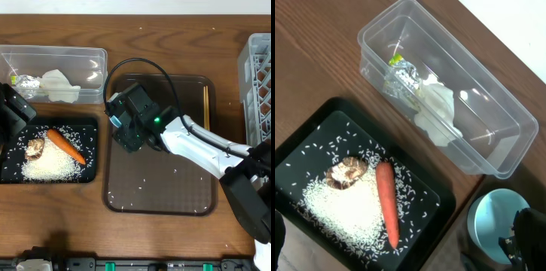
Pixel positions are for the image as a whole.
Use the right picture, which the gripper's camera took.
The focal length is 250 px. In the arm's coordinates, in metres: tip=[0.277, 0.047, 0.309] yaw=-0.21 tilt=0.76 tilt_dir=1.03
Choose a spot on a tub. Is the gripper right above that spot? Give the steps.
Tub: at (489, 128)
Spot straight below the gripper: (339, 204)
Gap right in the picture ≈ 0.285 m
Gap up in the picture ≈ 0.149 m
Picture right, in the arm's axes = (cos(yaw), sin(yaw)) = (cos(-0.21), sin(-0.21)) = (0.978, -0.208)
Picture up, in the arm's axes = (-sin(yaw), cos(yaw)) = (0.208, 0.978)
Move = gap right × picture right + gap up × picture up = 0.285 × (0.978, -0.208) + 0.149 × (0.208, 0.978) = (0.310, 0.086) m
Target = tip + move = (0.277, 0.047) + (0.310, 0.086) = (0.587, 0.133) m
Distance to move = √(0.310² + 0.086²) = 0.322 m
Lined up (within 0.02 m)? 0.322 ≥ 0.02, so no
